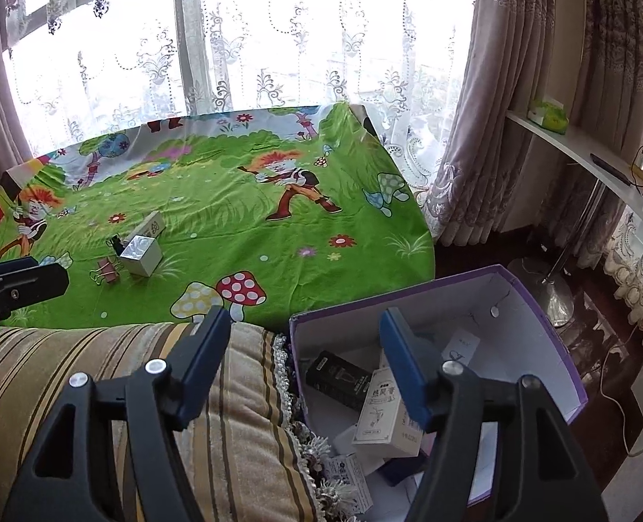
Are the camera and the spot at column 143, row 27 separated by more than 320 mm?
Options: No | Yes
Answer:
Yes
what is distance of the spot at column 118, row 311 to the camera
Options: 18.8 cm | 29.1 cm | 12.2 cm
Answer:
29.1 cm
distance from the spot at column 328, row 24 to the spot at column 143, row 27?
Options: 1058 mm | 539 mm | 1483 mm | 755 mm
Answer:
539 mm
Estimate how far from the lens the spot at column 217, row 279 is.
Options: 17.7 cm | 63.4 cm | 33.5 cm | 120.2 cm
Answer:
33.5 cm
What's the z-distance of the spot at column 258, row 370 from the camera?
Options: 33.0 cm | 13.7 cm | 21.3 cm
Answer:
21.3 cm
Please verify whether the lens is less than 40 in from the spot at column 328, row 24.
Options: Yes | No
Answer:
Yes
